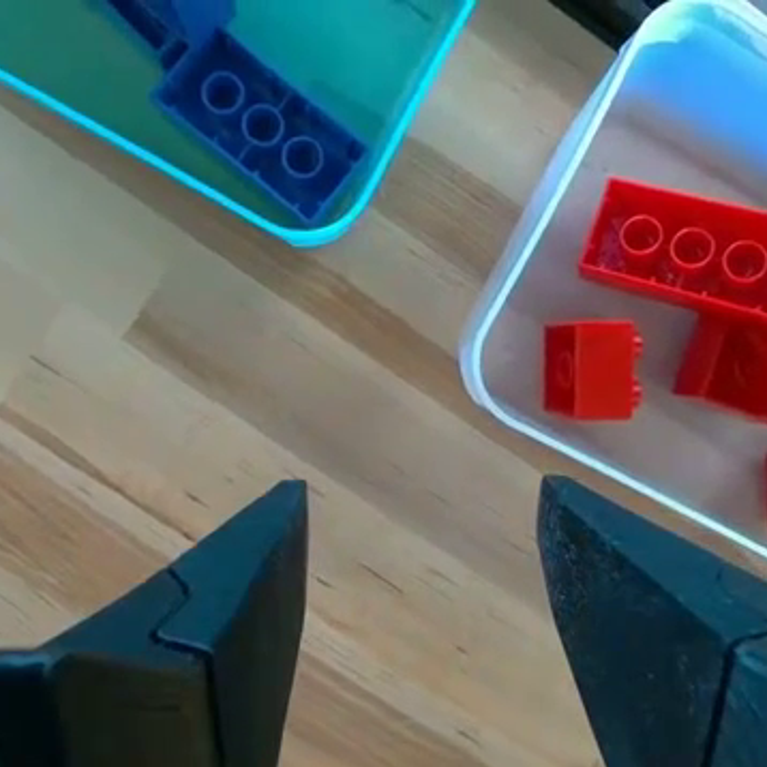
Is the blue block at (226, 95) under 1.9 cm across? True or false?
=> False.
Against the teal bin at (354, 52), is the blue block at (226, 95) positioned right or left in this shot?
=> Left.
